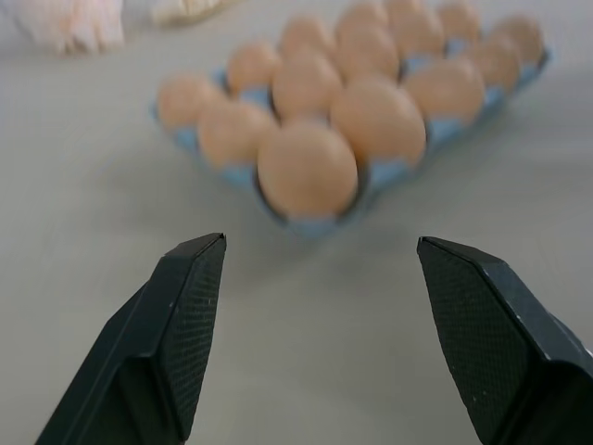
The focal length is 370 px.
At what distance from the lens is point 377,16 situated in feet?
0.720

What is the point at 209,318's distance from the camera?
0.084 metres

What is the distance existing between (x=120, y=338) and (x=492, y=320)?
65 mm

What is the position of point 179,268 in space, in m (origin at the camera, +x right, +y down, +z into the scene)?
(-0.023, 0.009, 0.072)

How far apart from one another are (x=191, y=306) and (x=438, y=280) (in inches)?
2.33

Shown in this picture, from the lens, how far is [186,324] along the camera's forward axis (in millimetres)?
68

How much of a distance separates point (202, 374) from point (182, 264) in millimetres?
24

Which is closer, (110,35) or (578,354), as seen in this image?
(578,354)

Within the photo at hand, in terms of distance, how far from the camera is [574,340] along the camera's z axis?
0.194 feet

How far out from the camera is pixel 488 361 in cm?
6.7

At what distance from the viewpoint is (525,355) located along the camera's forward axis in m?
0.059

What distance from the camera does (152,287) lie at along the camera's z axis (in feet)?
0.221

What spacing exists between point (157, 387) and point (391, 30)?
0.228m

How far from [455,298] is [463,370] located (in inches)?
0.59

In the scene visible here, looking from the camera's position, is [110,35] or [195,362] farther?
[110,35]

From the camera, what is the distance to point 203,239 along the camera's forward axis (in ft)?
0.309

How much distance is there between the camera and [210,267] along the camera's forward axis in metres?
0.086

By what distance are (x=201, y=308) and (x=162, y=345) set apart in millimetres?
18

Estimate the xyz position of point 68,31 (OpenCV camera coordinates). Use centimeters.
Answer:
(-24.3, -20.4, 38.3)

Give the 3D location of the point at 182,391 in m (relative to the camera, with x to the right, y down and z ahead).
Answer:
(-0.021, 0.030, 0.066)
